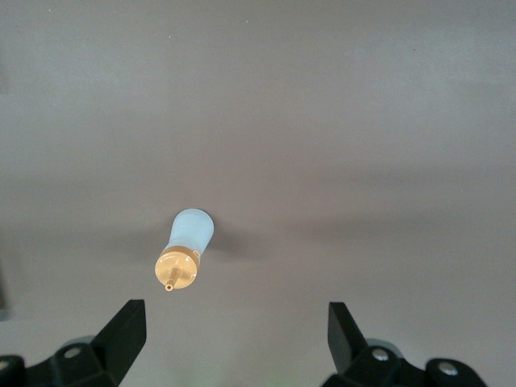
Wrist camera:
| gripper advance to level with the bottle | 22.2 cm |
